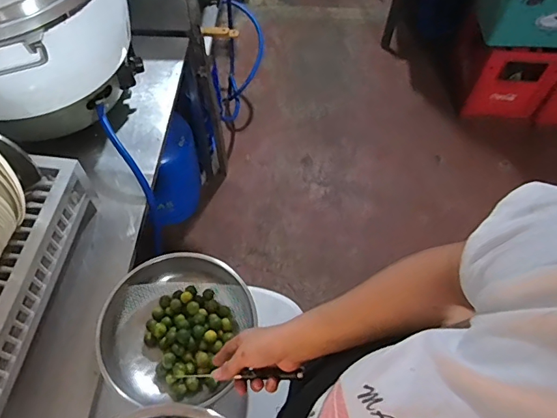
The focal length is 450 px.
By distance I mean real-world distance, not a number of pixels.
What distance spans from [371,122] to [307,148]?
1.028 ft

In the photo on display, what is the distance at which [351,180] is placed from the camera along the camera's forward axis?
1.91 meters

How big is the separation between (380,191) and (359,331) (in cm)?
140.6

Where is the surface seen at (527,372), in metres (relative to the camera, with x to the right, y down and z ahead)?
(0.119, 0.078, 0.226)

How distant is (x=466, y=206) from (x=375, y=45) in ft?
3.27

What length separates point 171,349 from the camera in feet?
2.73

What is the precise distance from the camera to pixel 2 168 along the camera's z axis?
71.2cm

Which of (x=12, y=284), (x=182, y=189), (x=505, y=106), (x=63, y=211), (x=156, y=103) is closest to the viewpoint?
(x=12, y=284)

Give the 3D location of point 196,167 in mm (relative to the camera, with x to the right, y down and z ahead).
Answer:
(-318, -163, 1709)

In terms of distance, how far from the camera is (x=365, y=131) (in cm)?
205.7

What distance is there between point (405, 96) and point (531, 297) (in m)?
2.01

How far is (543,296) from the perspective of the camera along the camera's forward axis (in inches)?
9.20

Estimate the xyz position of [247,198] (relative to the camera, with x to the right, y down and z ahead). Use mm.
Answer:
(-133, -44, 1911)

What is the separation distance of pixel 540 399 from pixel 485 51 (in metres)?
2.01

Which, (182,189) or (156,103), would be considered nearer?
(156,103)

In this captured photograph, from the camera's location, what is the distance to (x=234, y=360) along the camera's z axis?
0.60 meters

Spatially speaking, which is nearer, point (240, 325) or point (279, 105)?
point (240, 325)

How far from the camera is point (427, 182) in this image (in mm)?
1841

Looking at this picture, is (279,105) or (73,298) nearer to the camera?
(73,298)

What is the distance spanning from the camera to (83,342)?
2.932 feet

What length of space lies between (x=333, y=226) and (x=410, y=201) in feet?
1.04

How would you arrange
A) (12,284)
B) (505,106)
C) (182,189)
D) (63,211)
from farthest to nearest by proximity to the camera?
(505,106) → (182,189) → (63,211) → (12,284)

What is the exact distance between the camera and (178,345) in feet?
2.73
